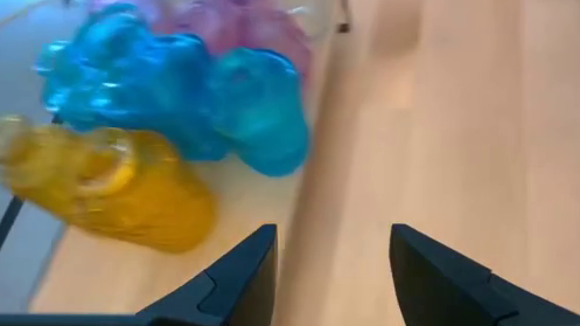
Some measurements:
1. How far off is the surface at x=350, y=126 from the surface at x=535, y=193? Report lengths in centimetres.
15.8 cm.
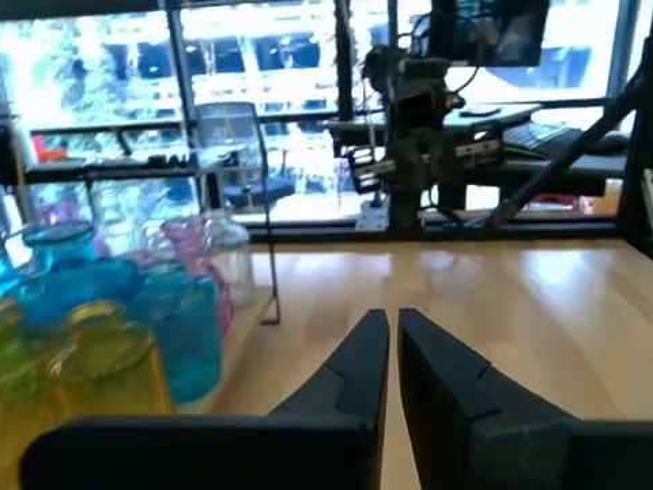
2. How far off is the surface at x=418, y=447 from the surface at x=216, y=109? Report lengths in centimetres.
343.9 cm.
